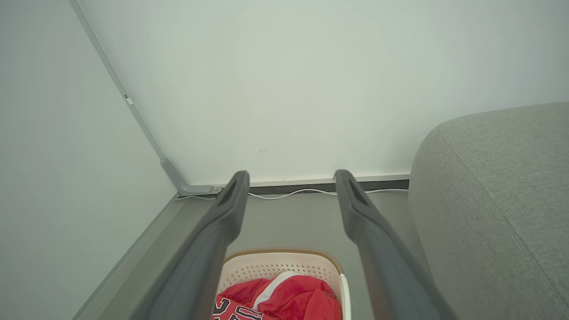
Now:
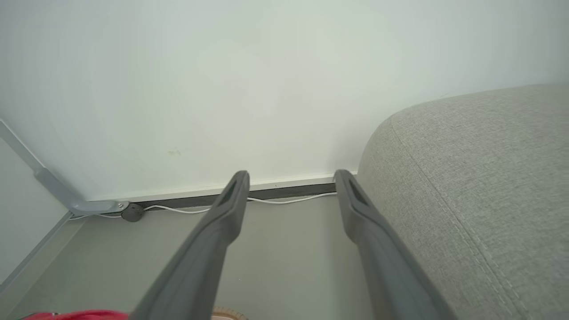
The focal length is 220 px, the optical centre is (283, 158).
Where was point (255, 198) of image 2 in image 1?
[322, 190]
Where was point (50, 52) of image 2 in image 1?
[192, 77]
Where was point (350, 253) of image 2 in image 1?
[402, 234]
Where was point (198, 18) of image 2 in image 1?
[297, 56]
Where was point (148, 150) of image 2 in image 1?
[244, 148]
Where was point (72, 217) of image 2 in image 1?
[178, 197]
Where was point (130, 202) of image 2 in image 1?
[222, 188]
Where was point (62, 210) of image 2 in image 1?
[173, 191]
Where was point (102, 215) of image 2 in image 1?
[199, 197]
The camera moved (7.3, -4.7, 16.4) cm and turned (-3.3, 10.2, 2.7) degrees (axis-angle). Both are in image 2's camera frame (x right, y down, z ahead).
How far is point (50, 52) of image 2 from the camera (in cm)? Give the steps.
In image 1: (192, 77)
Lens distortion: too large to triangulate
Estimated depth ≈ 40.9 cm
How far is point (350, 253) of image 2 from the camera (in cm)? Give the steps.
In image 1: (402, 234)
Lens distortion: small
Without the rotation = (402, 234) rotated by (3.3, -10.2, -2.7) degrees = (357, 211)
Parallax in y = 211 - 253 = -42 px
Pixels from centre = 211 - 158 = 53 px
Depth = (focal length · move down - pixels from centre · move ahead) / parallax = (220 · (-4.7) - 53 · 16.4) / (-42) = (-1034 - 869.2) / (-42) = -1903.2 / (-42) = 45.3 cm
